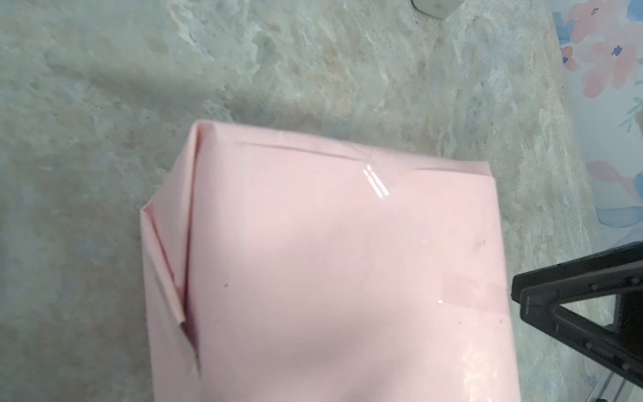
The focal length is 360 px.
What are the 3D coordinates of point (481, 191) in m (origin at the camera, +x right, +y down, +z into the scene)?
(0.075, -0.004, 0.165)

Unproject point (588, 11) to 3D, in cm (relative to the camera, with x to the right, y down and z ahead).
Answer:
(41.4, -27.2, 55.8)

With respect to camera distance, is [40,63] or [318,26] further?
[318,26]

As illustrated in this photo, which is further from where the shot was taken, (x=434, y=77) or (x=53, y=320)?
(x=434, y=77)

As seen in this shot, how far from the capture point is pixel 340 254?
0.392 ft

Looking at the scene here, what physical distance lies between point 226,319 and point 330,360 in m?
0.036

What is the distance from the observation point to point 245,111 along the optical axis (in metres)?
0.202

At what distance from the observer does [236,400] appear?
9.2 cm

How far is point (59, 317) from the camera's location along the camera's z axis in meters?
0.136

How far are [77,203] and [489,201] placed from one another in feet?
0.571

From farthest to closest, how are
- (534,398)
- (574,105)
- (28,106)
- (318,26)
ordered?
(574,105), (534,398), (318,26), (28,106)

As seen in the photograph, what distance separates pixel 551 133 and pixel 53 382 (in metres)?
0.534

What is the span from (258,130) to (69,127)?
89mm

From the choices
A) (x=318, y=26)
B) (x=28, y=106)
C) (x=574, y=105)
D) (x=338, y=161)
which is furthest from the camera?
(x=574, y=105)

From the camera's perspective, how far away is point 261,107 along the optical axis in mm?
208

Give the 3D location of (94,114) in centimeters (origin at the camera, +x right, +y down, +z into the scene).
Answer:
(-9.1, -3.2, 16.0)

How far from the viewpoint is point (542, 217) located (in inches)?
15.83

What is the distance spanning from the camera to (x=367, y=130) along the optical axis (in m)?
0.255

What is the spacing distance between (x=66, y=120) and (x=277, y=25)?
0.124 m

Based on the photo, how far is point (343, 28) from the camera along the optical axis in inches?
10.29

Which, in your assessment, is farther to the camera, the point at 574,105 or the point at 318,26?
the point at 574,105

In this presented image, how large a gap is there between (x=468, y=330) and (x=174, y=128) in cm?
15.7

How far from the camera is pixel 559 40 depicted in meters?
0.590
